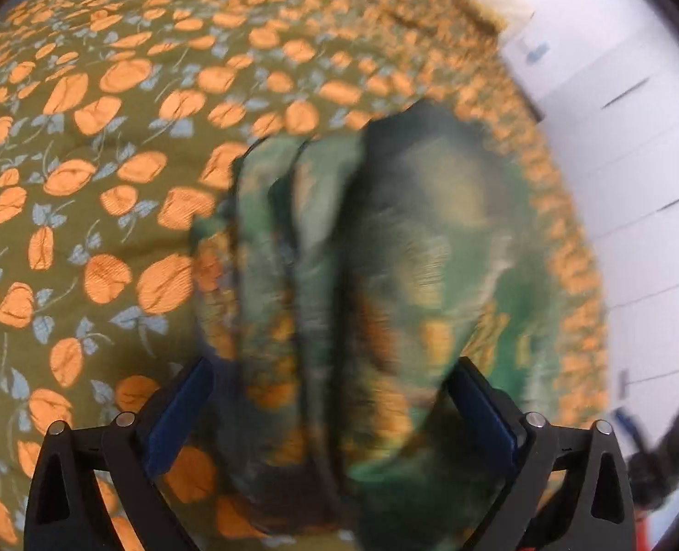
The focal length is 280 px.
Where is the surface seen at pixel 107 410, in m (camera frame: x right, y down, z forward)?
(-0.135, 0.080, 0.111)

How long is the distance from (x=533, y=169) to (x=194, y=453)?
810 millimetres

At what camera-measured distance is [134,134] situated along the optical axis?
163 mm

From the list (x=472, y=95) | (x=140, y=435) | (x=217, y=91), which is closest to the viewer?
(x=140, y=435)

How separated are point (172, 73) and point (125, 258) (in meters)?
0.19

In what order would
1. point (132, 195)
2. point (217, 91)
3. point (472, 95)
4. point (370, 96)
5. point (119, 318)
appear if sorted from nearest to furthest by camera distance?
1. point (119, 318)
2. point (132, 195)
3. point (217, 91)
4. point (370, 96)
5. point (472, 95)

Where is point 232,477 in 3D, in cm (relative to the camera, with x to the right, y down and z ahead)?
(-6.4, 12.5, 13.3)

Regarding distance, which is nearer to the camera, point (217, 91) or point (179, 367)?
point (179, 367)

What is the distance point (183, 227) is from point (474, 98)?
0.66 metres

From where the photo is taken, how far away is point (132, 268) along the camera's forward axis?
0.14 metres

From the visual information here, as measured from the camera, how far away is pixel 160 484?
0.367ft

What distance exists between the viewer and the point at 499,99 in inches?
26.23

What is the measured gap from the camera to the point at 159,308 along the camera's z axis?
14.7cm

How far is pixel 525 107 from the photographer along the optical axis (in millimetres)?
869

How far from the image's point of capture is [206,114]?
19.5cm

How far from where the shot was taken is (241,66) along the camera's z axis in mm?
225

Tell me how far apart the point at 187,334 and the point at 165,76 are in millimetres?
243

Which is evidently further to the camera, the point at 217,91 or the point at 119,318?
the point at 217,91

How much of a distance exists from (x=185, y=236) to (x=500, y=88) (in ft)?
3.78

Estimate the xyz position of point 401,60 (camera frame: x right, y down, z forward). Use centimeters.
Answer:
(12.0, -40.1, 40.8)

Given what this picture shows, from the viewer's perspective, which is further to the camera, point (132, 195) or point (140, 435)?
point (132, 195)

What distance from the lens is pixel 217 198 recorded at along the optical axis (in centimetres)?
18.3

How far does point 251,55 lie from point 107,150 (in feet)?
0.62
